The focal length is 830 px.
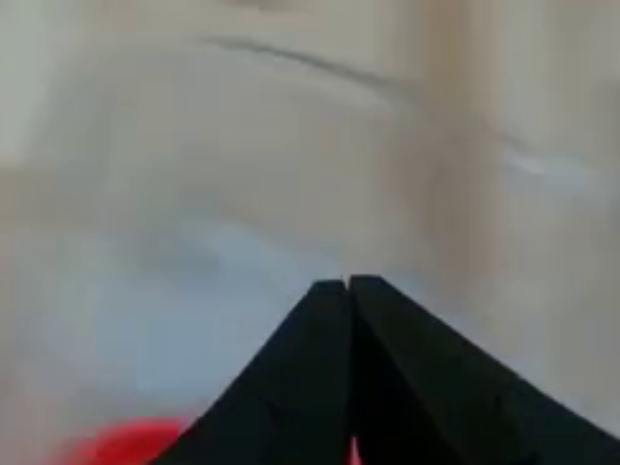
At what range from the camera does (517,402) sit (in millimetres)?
72

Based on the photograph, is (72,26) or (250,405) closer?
(250,405)

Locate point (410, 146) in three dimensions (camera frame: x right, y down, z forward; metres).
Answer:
(0.040, -0.036, 0.335)

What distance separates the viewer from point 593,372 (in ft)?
1.043

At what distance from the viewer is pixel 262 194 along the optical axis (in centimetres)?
32.3

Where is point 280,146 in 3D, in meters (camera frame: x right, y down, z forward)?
(-0.012, -0.035, 0.329)

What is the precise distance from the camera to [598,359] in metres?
0.320

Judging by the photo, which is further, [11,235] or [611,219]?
[611,219]

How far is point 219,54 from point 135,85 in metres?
0.037

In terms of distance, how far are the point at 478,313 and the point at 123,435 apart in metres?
0.139

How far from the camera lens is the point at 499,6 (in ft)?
1.168

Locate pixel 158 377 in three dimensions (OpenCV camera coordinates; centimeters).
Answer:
(-5.5, 5.2, 30.1)

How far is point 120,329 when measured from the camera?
0.996 ft

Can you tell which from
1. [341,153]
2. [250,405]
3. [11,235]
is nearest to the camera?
[250,405]

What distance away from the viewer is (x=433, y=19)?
13.82 inches

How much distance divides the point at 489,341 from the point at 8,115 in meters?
0.207

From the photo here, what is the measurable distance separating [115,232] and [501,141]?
0.523ft

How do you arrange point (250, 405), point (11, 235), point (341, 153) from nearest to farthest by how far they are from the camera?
point (250, 405) → point (11, 235) → point (341, 153)

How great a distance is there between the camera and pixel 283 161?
32.7cm

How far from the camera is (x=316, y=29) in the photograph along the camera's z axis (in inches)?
13.57

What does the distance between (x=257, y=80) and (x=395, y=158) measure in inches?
2.55

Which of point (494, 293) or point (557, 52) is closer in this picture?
point (494, 293)

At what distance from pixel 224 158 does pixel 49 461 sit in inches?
5.06
